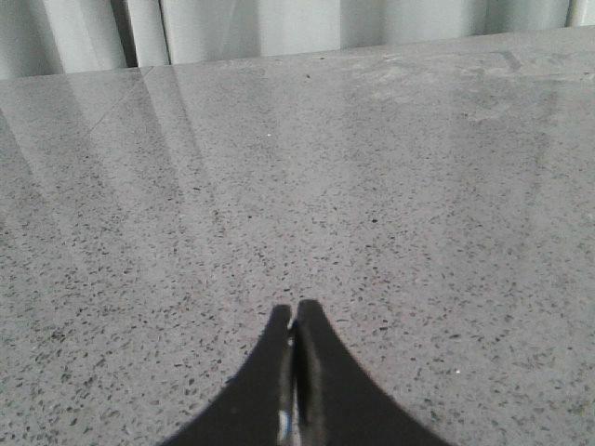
Question: What's the distance to the spot at (350, 259) from the camera position? In metres, please. Just the number.
Answer: 0.24

Question: What is the direct line distance between the spot at (279, 313) and the spot at (464, 184)? In metres, please. Just the number.
Answer: 0.22

Question: Is the camera closer to the spot at (279, 313) than to the spot at (541, 50)? Reply YES or NO.
Answer: YES.

